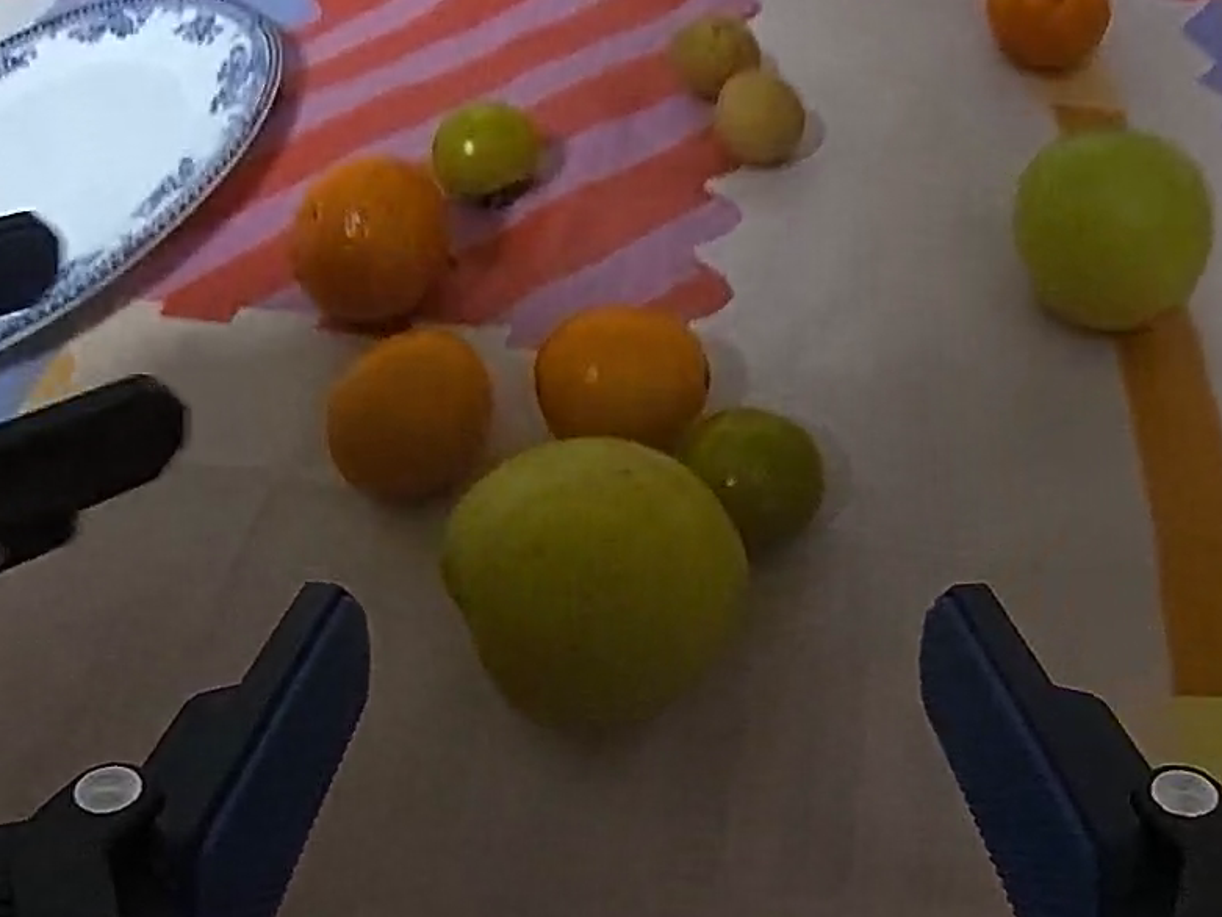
Prompt: For my lab report, what is the width of the yellow-green fruit located at (592, 568)? Use inches. No need to be exact.
Response: 2 in.

Prompt: Could you estimate how far the yellow-green fruit located at (592, 568) is from the camera? Use inches. No need to be exact.
Response: 6 in.

Prompt: nearer the camera? the big green fruit located at (1113, 215) or the blue-rimmed plate located at (104, 122)
Response: The big green fruit.

